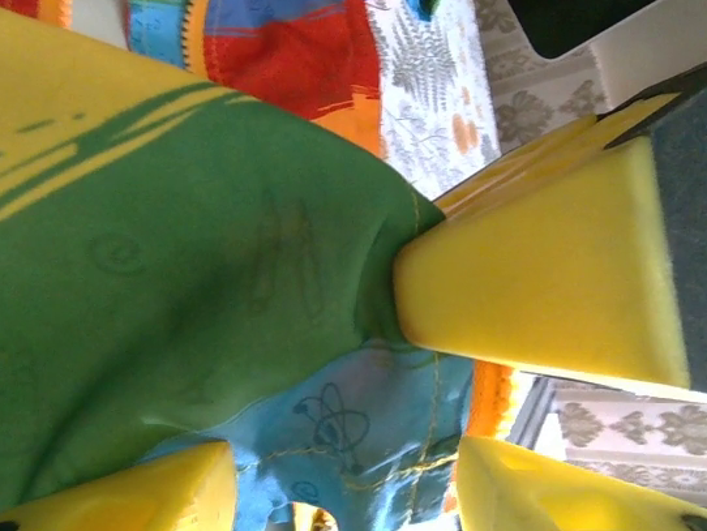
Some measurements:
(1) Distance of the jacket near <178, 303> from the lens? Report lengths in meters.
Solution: 0.079 m
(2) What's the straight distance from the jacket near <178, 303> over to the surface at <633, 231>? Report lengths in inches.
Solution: 2.6 in
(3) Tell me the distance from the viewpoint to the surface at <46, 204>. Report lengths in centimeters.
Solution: 6.9 cm
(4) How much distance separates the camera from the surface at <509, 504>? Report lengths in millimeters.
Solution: 67 mm
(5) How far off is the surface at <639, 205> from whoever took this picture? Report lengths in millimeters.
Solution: 67 mm
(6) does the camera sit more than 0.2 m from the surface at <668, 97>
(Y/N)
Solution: N
